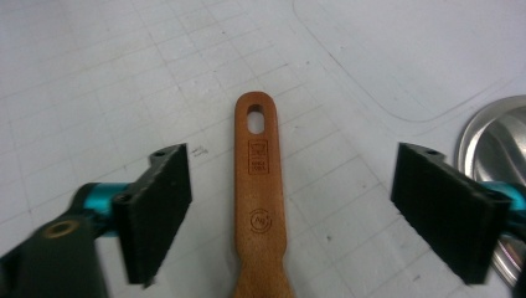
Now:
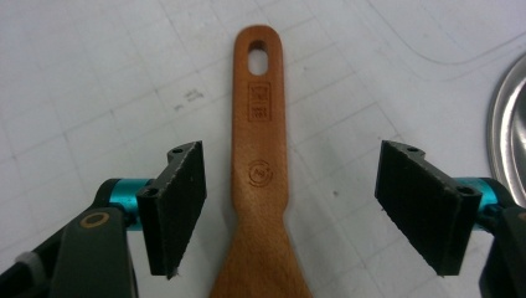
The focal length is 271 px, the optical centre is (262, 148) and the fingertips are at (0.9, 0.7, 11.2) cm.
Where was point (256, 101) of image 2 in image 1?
[255, 156]
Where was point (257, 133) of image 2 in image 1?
[257, 184]
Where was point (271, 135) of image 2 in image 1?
[269, 186]
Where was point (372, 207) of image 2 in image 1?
[363, 251]
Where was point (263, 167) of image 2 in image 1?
[263, 215]
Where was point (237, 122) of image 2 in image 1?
[239, 175]
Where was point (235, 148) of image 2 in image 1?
[237, 198]
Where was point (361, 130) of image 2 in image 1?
[348, 180]
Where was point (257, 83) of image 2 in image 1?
[256, 141]
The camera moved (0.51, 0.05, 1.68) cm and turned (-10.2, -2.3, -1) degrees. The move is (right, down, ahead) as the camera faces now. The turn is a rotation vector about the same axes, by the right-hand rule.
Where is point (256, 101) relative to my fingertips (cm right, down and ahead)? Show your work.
Match in image 1: (255, 156)
Lens distortion: small
Corrected for the turn = (255, 156) rotated by (10.2, 2.3, 1) degrees = (266, 107)
Disparity in x = 266 − 256 = 10 px
Pixels from centre = 266 − 262 = 4 px
Depth = (focal length × move right − pixels from centre × move ahead) / disparity = (271 × 0.51 − 4 × 1.68) / 10 = (138.21 − 6.72) / 10 = 131.49 / 10 = 13.1 cm
Right of the camera = (x − centre x) × depth / focal length = (256 − 262) × 13.1 / 271 = -0.3 cm
Down from the camera = (y − centre y) × depth / focal length = (101 − 148) × 13.1 / 271 = -2.3 cm
Offset = (right, down, depth) − fingertips = (-0.3, -2.3, 13.1) − (0.9, 0.7, 11.2) = (-1.2, -3.0, 1.9) cm
Would closing now pinch that exact spot? no
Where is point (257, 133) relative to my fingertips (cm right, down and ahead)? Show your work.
Match in image 1: (257, 184)
Lens distortion: small
Corrected for the turn = (257, 184) rotated by (10.2, 2.3, 1) degrees = (268, 136)
Disparity in x = 268 − 257 = 11 px
Pixels from centre = 268 − 262 = 6 px
Depth = (focal length × move right − pixels from centre × move ahead) / disparity = (271 × 0.51 − 6 × 1.68) / 11 = (138.21 − 10.08) / 11 = 128.13 / 11 = 11.6 cm
Right of the camera = (x − centre x) × depth / focal length = (257 − 262) × 11.6 / 271 = -0.2 cm
Down from the camera = (y − centre y) × depth / focal length = (133 − 148) × 11.6 / 271 = -0.6 cm
Offset = (right, down, depth) − fingertips = (-0.2, -0.6, 11.6) − (0.9, 0.7, 11.2) = (-1.1, -1.3, 0.4) cm
Would closing now pinch that exact spot? maybe
